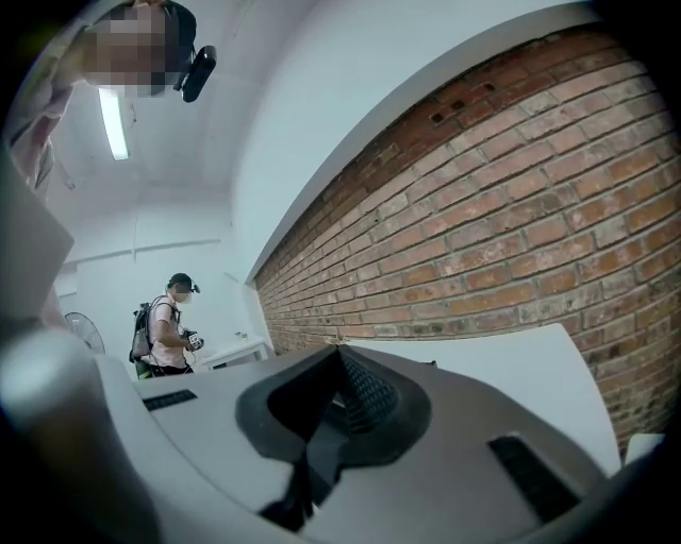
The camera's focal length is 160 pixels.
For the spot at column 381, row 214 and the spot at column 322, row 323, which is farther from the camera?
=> spot at column 322, row 323
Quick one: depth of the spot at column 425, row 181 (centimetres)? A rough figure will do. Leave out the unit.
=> 40
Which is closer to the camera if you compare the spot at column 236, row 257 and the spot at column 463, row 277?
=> spot at column 463, row 277
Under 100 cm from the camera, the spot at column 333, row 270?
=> yes
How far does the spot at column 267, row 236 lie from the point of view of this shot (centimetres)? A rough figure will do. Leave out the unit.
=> 97
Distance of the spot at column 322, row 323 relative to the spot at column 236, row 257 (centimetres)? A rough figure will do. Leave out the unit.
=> 182
